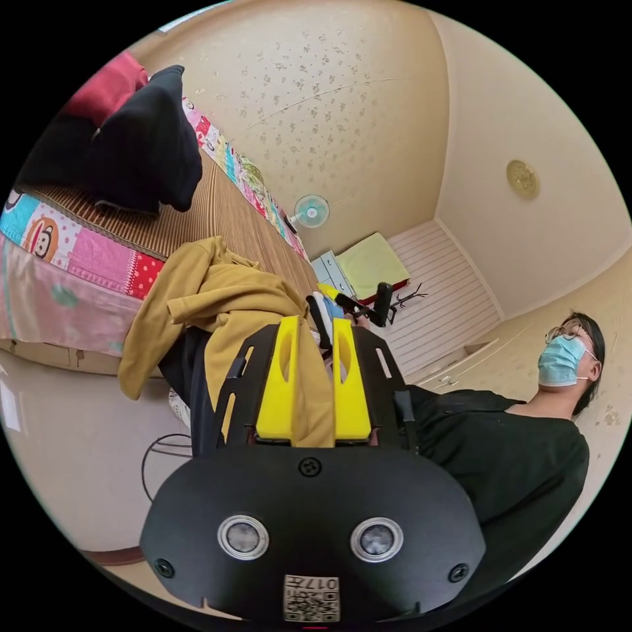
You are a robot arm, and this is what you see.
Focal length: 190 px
Input: What's the camera depth reading for the spot at pixel (468, 426)? Reply in plain English.
Output: About 0.219 m from the camera.
Input: What's the additional depth of the spot at pixel (462, 199) compared with the spot at pixel (187, 294)? Reply in plain English.
Output: My estimate is 1.727 m.
Input: Give me the depth of the spot at pixel (241, 241). Reply in plain English.
Output: I'd estimate 0.650 m.
Input: Which of the spot at pixel (210, 284) or the spot at pixel (321, 305) is the shorter distance from the camera? Reply in plain English.
Output: It looks like the spot at pixel (210, 284) is nearer.
Input: Distance between the spot at pixel (241, 241) and the spot at pixel (187, 294) please
Reply in plain English.
Output: Somewhere around 0.444 m.
Input: What distance separates the spot at pixel (426, 299) from the camera? Reply in plain English.
Output: Close to 2.796 m.
